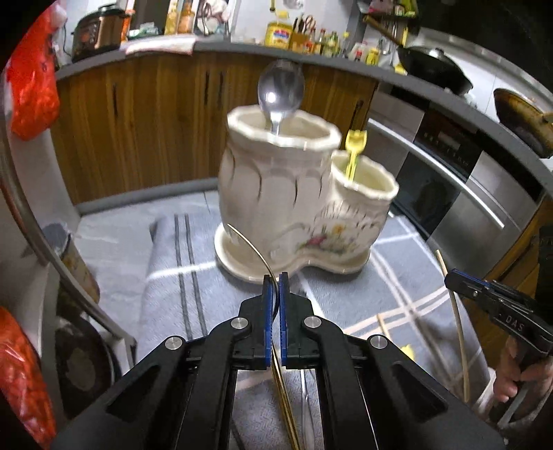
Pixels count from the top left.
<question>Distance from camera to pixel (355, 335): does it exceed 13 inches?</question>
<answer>no</answer>
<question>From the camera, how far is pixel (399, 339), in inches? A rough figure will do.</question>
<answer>around 8 inches</answer>
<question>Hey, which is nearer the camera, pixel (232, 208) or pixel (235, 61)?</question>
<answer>pixel (232, 208)</answer>
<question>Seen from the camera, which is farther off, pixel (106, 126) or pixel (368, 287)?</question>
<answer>pixel (106, 126)</answer>
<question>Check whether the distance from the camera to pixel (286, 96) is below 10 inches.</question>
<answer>yes</answer>
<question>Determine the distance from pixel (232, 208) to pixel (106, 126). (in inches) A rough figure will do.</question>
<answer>around 37 inches</answer>
